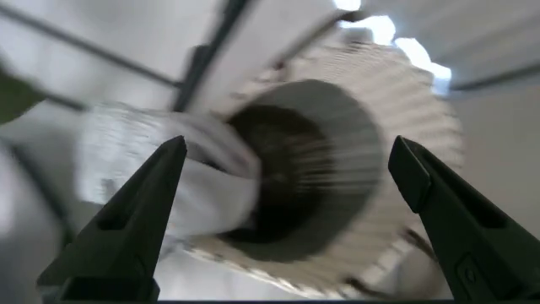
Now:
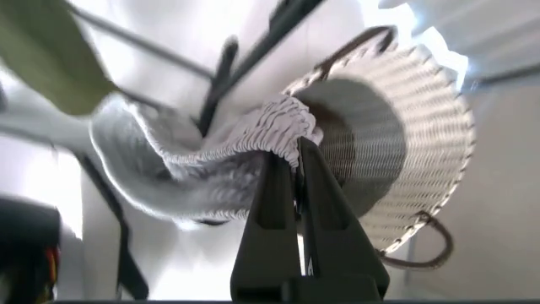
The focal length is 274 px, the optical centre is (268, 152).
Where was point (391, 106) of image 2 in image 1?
[367, 112]
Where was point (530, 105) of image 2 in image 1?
[511, 109]
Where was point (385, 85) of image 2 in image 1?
[359, 88]
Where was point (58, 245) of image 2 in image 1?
out of view
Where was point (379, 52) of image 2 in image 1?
[347, 48]
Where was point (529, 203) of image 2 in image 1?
[519, 212]
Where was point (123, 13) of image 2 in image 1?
[72, 16]
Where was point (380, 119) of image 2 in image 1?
[357, 127]
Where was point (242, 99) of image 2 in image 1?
[210, 109]
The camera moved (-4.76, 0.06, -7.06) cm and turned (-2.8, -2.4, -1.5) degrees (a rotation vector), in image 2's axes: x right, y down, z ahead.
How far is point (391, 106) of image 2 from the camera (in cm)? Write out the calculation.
Same point in image 1: (367, 112)
Lens distortion: small
Corrected for the turn = (367, 112) rotated by (2.8, 2.4, 1.5) degrees = (382, 100)
Shift in x = 382 - 391 = -9 px, too small to triangulate
Depth: about 64.4 cm
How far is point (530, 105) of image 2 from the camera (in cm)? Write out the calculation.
Same point in image 1: (511, 109)
Lens distortion: small
Corrected for the turn = (511, 109) rotated by (2.8, 2.4, 1.5) degrees = (536, 100)
Shift in x = 536 - 530 = 6 px, too small to triangulate
Depth: about 90.6 cm
